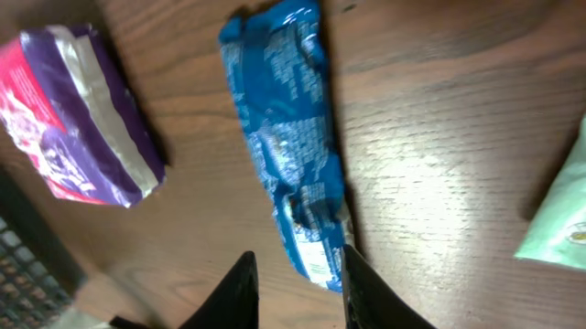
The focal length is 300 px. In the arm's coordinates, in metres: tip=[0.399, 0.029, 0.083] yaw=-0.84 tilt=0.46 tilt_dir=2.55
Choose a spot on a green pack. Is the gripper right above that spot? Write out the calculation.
Green pack: pixel (558, 228)
Going straight down, the gripper lands at: (364, 147)
Gap right in the picture ≈ 0.094 m
Gap up in the picture ≈ -0.017 m
Picture right, in the arm's axes = (cos(yaw), sin(yaw)) = (cos(-0.84), sin(-0.84)) = (0.667, -0.745)
Picture up, in the arm's axes = (-sin(yaw), cos(yaw)) = (0.745, 0.667)
Move = gap right × picture right + gap up × picture up = 0.094 × (0.667, -0.745) + (-0.017) × (0.745, 0.667) = (0.050, -0.081) m
Goal = tip + move = (0.399, 0.029) + (0.050, -0.081) = (0.449, -0.052) m
Distance to move = √(0.050² + (-0.081)²) = 0.095 m
Lined up (within 0.02 m)? 0.095 ≥ 0.02, so no
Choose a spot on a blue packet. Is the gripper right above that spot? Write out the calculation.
Blue packet: pixel (288, 137)
Going straight down, the gripper lands at: (364, 147)
Gap right in the picture ≈ -0.035 m
Gap up in the picture ≈ 0.010 m
Picture right, in the arm's axes = (cos(yaw), sin(yaw)) = (cos(-0.84), sin(-0.84)) = (0.667, -0.745)
Picture up, in the arm's axes = (-sin(yaw), cos(yaw)) = (0.745, 0.667)
Move = gap right × picture right + gap up × picture up = -0.035 × (0.667, -0.745) + 0.010 × (0.745, 0.667) = (-0.016, 0.033) m
Goal = tip + move = (0.399, 0.029) + (-0.016, 0.033) = (0.383, 0.062) m
Distance to move = √((-0.016)² + 0.033²) = 0.037 m
Lined up (within 0.02 m)? 0.037 ≥ 0.02, so no
